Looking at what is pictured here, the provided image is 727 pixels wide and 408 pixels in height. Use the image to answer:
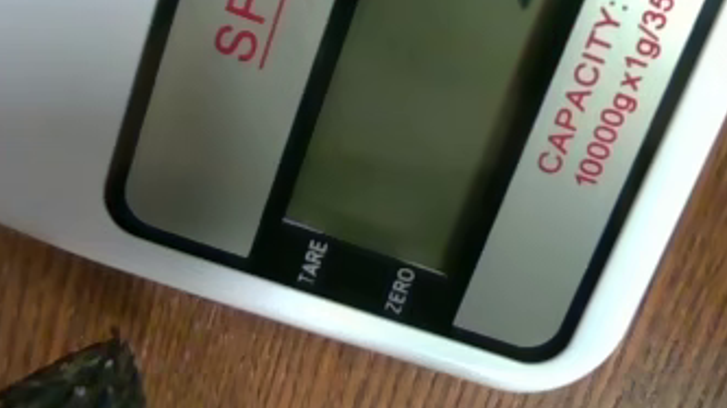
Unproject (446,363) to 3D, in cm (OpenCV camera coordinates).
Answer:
(1.0, 1.9, 8.6)

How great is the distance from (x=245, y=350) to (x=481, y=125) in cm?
5.5

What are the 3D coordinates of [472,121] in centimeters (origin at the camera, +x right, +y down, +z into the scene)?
(1.2, -0.9, 7.7)

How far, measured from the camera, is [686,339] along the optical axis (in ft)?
0.31

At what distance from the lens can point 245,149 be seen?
80mm

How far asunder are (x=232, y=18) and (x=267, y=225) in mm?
23

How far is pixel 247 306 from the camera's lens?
0.284 ft

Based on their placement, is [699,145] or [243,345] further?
[243,345]

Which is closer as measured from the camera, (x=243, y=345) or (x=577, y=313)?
(x=577, y=313)

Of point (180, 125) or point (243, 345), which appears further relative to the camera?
point (243, 345)

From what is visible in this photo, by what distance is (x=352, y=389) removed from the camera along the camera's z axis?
109mm

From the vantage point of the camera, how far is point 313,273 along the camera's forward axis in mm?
84

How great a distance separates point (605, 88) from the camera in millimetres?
74

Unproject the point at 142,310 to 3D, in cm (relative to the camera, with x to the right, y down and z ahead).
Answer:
(-3.2, 1.5, 11.3)

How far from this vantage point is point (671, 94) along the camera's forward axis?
2.86 inches

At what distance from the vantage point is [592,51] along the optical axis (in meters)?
0.07

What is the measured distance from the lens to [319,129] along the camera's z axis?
0.08 metres

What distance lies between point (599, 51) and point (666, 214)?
0.80 inches

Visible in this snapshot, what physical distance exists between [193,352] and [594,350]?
0.199 ft
